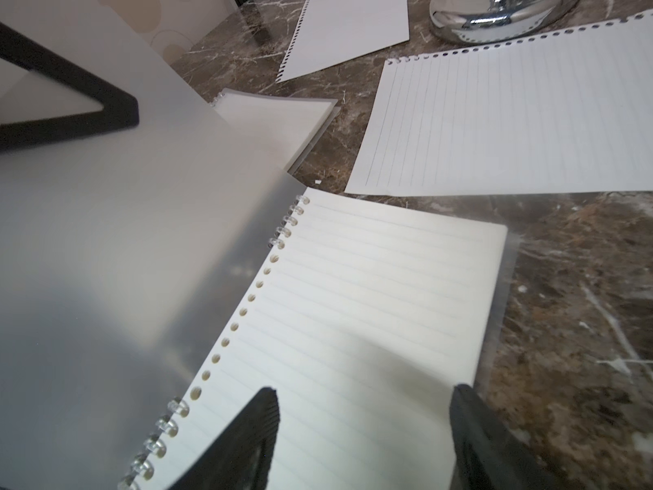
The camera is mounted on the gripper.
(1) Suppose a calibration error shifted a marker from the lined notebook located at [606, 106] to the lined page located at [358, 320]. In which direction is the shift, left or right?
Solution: left
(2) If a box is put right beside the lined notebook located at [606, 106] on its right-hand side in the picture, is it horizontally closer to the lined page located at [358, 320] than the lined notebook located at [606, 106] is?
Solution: no
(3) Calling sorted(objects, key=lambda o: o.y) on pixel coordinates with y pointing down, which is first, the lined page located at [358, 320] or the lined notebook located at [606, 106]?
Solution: the lined notebook
